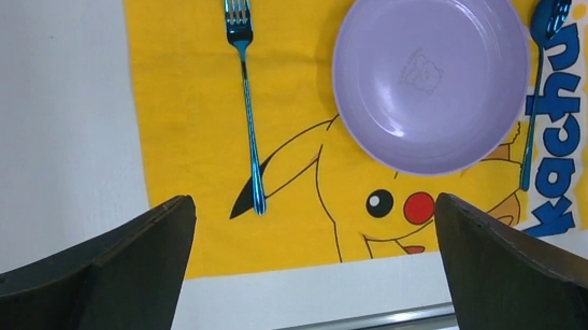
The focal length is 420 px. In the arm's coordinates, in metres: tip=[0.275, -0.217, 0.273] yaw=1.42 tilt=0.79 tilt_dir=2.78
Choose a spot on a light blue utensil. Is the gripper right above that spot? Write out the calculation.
Light blue utensil: at (553, 10)
Going straight down, the gripper lands at: (261, 144)
Error right in the picture ≈ 0.284 m
Error up in the picture ≈ 0.128 m
Picture right, in the arm's axes = (cos(yaw), sin(yaw)) = (cos(1.42), sin(1.42)) = (0.150, 0.989)
Picture up, in the arm's axes = (-sin(yaw), cos(yaw)) = (-0.989, 0.150)
Move = error right · picture right + error up · picture up = 0.284 · (0.150, 0.989) + 0.128 · (-0.989, 0.150) = (-0.084, 0.300) m
Goal = tip + move = (0.275, -0.217) + (-0.084, 0.300) = (0.191, 0.083) m
Distance to move = √((-0.084)² + 0.300²) = 0.312 m
Lined up (within 0.02 m)? 0.312 ≥ 0.02, so no
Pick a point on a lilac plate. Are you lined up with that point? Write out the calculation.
Lilac plate: at (430, 69)
Going straight down, the gripper lands at: (261, 144)
Error right in the picture ≈ 0.166 m
Error up in the picture ≈ 0.072 m
Picture right, in the arm's axes = (cos(yaw), sin(yaw)) = (cos(1.42), sin(1.42)) = (0.150, 0.989)
Picture up, in the arm's axes = (-sin(yaw), cos(yaw)) = (-0.989, 0.150)
Move = error right · picture right + error up · picture up = 0.166 · (0.150, 0.989) + 0.072 · (-0.989, 0.150) = (-0.046, 0.175) m
Goal = tip + move = (0.275, -0.217) + (-0.046, 0.175) = (0.229, -0.042) m
Distance to move = √((-0.046)² + 0.175²) = 0.181 m
Lined up (within 0.02 m)? 0.181 ≥ 0.02, so no
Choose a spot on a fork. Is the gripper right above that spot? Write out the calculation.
Fork: at (237, 5)
Going straight down, the gripper lands at: (261, 144)
Error right in the picture ≈ -0.021 m
Error up in the picture ≈ 0.126 m
Picture right, in the arm's axes = (cos(yaw), sin(yaw)) = (cos(1.42), sin(1.42)) = (0.150, 0.989)
Picture up, in the arm's axes = (-sin(yaw), cos(yaw)) = (-0.989, 0.150)
Move = error right · picture right + error up · picture up = -0.021 · (0.150, 0.989) + 0.126 · (-0.989, 0.150) = (-0.128, -0.002) m
Goal = tip + move = (0.275, -0.217) + (-0.128, -0.002) = (0.147, -0.219) m
Distance to move = √((-0.128)² + (-0.002)²) = 0.128 m
Lined up (within 0.02 m)? 0.128 ≥ 0.02, so no
